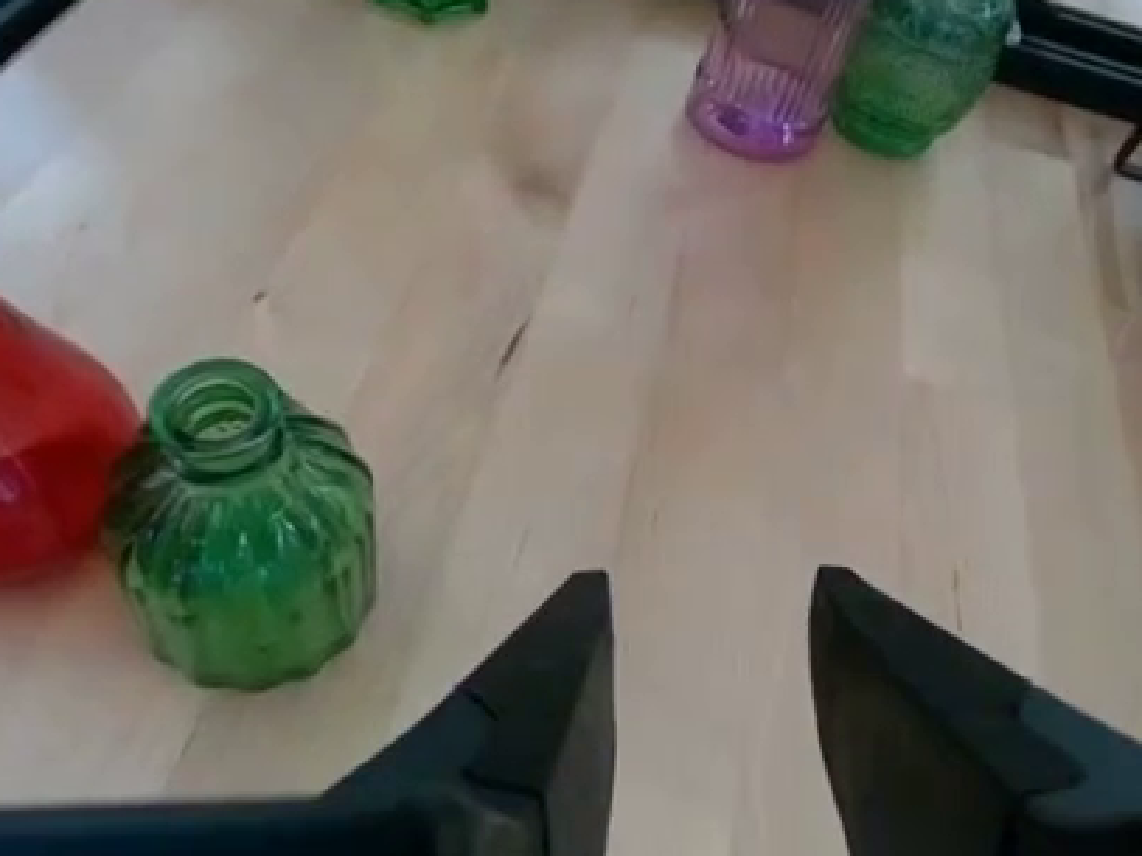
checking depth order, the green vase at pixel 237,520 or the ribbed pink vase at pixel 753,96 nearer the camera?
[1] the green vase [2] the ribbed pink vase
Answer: [1]
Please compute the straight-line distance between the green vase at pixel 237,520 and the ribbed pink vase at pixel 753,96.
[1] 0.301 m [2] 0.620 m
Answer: [1]
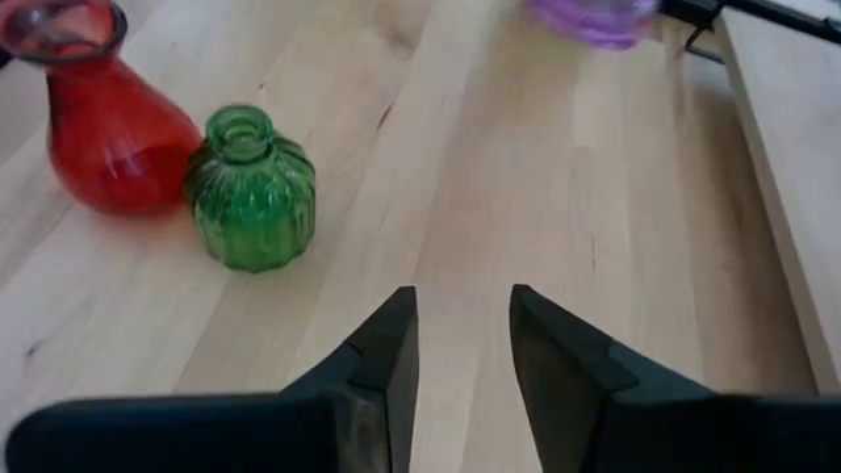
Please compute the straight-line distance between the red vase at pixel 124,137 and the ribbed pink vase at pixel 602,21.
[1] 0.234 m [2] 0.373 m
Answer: [1]
